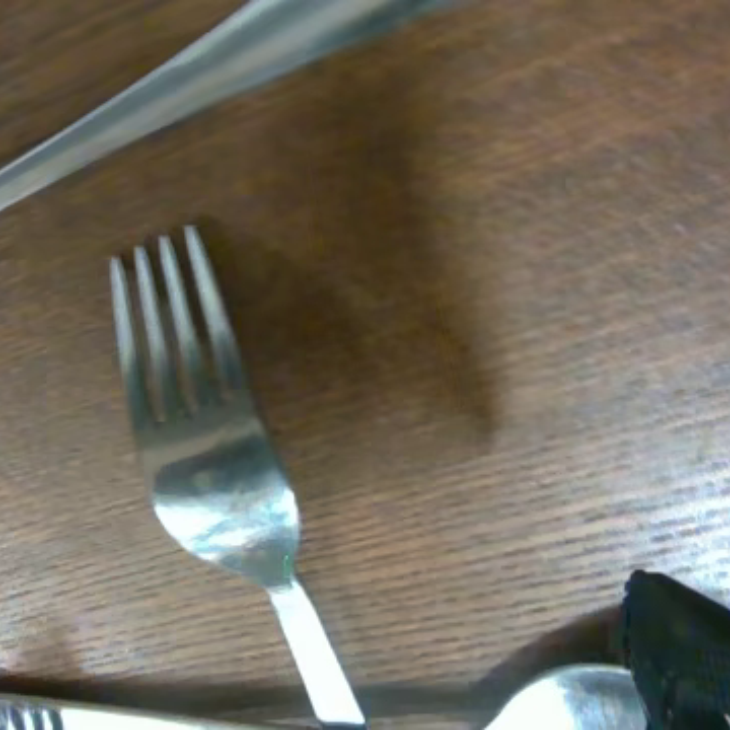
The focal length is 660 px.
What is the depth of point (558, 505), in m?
0.126
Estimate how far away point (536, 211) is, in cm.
11.4
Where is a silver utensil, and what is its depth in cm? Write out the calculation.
Position in the image: (222, 493)
Edges: (158, 518), (282, 473)
Span in the image = √((282 − 158)² + (518 − 473)²) = 132 px
Actual span ≈ 2.5 cm
Depth = focal length × actual span ÷ span in the image = 660 × 2.5 ÷ 132 = 12.5 cm
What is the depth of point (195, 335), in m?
0.124
